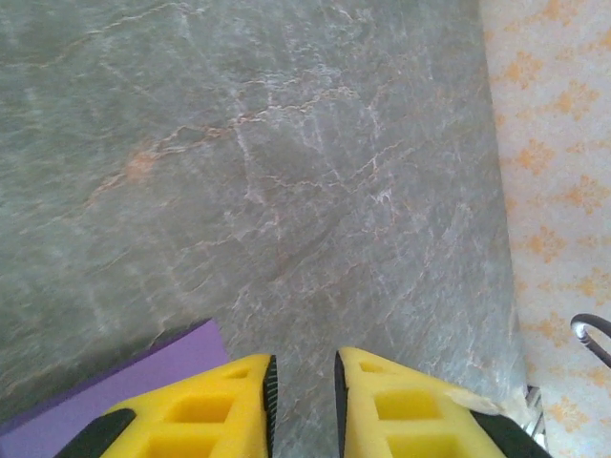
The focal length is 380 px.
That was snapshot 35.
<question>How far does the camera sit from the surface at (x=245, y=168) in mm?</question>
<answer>213 millimeters</answer>
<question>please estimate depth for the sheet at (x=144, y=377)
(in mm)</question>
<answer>149 millimeters</answer>
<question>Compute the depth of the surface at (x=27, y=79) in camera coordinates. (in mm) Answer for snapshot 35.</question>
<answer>140 millimeters</answer>
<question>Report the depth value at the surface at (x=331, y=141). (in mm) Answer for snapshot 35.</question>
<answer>272 millimeters</answer>
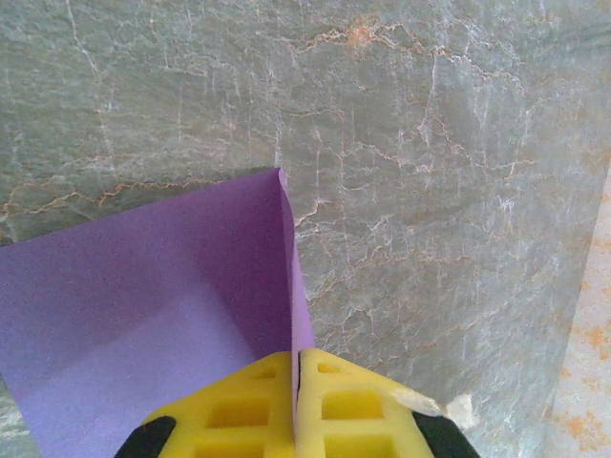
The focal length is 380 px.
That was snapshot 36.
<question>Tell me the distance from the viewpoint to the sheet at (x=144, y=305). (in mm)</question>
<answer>109 millimeters</answer>
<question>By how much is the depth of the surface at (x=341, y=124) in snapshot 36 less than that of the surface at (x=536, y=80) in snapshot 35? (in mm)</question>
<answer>430 millimeters</answer>
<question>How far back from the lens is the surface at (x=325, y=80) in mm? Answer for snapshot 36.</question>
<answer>147 millimeters</answer>
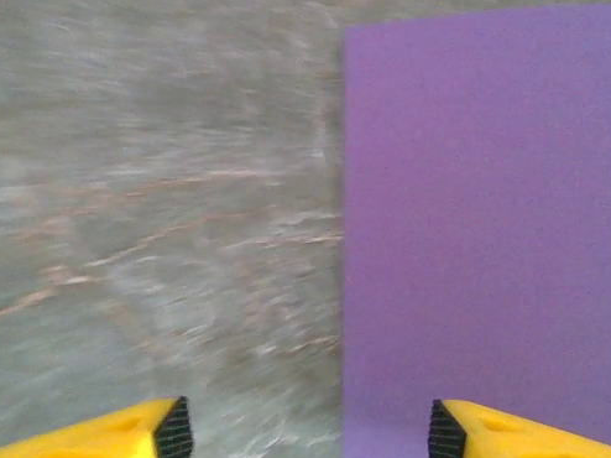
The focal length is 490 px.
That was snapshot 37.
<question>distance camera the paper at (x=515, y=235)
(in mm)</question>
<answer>137 millimeters</answer>
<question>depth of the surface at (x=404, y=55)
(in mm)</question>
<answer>145 millimeters</answer>
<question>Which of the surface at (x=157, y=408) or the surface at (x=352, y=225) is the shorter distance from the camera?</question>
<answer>the surface at (x=157, y=408)</answer>
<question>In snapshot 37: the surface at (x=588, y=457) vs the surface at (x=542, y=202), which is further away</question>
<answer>the surface at (x=542, y=202)</answer>
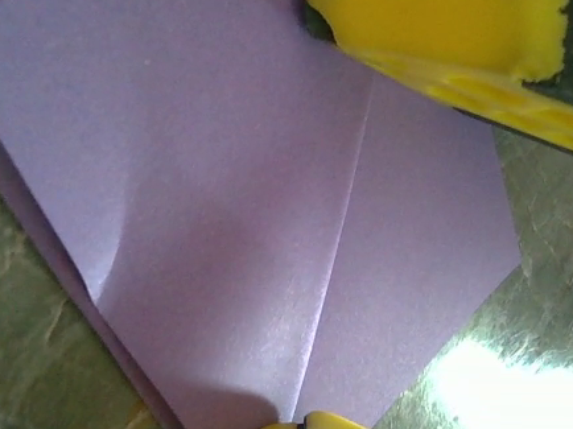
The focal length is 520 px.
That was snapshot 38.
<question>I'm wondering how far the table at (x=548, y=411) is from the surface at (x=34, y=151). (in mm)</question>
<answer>164 millimeters</answer>
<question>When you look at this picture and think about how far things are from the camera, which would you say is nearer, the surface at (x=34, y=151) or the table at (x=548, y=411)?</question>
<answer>the surface at (x=34, y=151)</answer>
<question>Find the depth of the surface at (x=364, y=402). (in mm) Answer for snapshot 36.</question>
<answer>71 millimeters</answer>
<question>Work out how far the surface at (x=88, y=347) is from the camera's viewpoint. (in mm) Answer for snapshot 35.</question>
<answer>148 millimeters</answer>
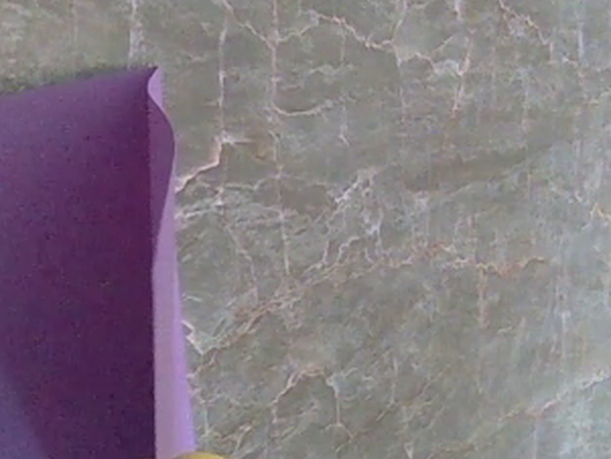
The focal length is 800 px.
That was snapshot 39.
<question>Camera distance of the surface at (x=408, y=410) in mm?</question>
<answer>224 millimeters</answer>
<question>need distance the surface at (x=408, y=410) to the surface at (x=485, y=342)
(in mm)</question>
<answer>42 millimeters</answer>
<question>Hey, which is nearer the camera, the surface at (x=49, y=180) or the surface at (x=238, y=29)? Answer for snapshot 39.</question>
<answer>the surface at (x=49, y=180)</answer>
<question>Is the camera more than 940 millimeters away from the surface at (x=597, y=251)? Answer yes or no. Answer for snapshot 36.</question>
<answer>no</answer>
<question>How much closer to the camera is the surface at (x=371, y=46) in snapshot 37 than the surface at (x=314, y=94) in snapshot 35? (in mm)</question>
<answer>116 millimeters</answer>
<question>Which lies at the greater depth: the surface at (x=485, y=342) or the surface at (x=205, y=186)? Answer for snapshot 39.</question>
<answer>the surface at (x=485, y=342)</answer>
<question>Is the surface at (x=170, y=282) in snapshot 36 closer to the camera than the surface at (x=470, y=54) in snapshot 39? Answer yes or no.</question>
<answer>yes</answer>
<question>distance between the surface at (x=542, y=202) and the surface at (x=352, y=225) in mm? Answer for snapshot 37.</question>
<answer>55 millimeters</answer>
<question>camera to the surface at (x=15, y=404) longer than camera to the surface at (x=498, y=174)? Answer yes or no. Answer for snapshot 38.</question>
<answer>no</answer>
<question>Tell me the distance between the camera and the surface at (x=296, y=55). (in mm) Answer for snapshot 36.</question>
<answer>136 millimeters</answer>
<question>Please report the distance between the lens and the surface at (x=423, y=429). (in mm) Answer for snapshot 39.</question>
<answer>232 millimeters</answer>
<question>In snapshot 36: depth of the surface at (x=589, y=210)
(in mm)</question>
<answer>498 millimeters</answer>
